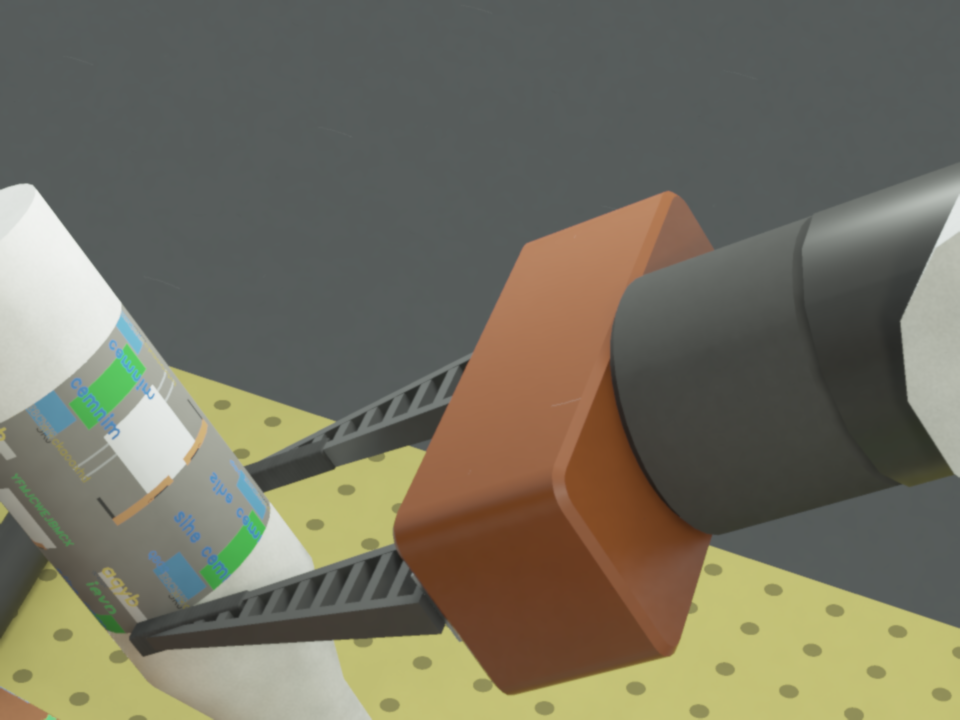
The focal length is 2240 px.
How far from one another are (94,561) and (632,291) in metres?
0.174

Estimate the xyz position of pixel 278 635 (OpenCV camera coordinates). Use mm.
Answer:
(-53, 72, 586)

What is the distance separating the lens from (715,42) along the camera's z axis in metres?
2.699

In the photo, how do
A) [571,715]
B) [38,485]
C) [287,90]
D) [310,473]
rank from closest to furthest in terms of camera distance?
[38,485] < [310,473] < [571,715] < [287,90]

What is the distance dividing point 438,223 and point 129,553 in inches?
68.79

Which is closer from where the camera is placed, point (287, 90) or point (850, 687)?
point (850, 687)

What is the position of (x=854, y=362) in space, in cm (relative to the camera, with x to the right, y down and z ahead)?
(8.4, 0.1, 50.4)

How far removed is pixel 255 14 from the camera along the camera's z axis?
273.3cm

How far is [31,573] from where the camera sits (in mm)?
908

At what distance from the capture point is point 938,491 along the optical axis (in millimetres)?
2000

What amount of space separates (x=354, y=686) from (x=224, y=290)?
1.383 metres

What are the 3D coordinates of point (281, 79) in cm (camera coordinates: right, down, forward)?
(-23.1, -32.6, 260.0)

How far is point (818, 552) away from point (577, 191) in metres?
0.622

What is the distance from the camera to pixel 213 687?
63.8 cm

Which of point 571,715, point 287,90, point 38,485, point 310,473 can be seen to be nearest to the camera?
point 38,485

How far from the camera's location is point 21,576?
2.956ft

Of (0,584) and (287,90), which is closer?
(0,584)

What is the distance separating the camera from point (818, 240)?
518mm

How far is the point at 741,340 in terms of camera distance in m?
0.520

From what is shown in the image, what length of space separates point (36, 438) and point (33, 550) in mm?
326

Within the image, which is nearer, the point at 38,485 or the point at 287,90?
the point at 38,485

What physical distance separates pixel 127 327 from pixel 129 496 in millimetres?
46

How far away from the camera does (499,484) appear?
20.41 inches
